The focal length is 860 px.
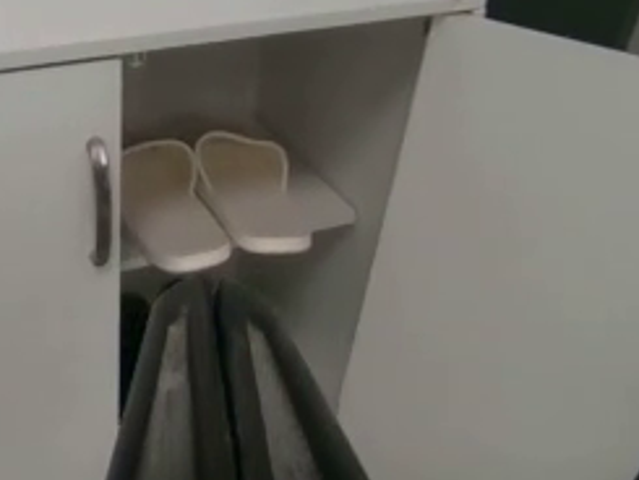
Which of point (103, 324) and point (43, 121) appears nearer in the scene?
point (43, 121)

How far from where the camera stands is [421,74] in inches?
24.76

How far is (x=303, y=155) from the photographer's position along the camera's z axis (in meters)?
0.825

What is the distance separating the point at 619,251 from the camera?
2.054 feet

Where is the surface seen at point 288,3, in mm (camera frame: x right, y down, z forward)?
(-22, -141, 539)

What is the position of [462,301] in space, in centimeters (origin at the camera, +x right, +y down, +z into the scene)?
(10.6, 4.9, 69.6)

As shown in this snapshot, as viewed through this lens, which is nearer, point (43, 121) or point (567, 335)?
point (43, 121)

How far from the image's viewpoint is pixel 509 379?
70.9 cm

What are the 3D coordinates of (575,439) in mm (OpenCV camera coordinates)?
(195, 158, 705)

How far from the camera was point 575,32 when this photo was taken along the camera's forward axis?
73.3 centimetres

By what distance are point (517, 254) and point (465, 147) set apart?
0.087m

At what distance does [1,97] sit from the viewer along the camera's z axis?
45.0 centimetres

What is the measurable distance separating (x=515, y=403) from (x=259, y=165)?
0.937ft

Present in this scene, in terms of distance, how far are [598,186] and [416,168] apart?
123 millimetres

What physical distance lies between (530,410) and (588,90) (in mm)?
259

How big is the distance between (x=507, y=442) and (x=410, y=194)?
0.748 feet

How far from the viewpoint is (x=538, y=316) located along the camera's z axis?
2.209 feet

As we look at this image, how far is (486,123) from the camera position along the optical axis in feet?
2.056

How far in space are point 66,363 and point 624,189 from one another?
1.273ft

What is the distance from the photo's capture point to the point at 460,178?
65.3 cm
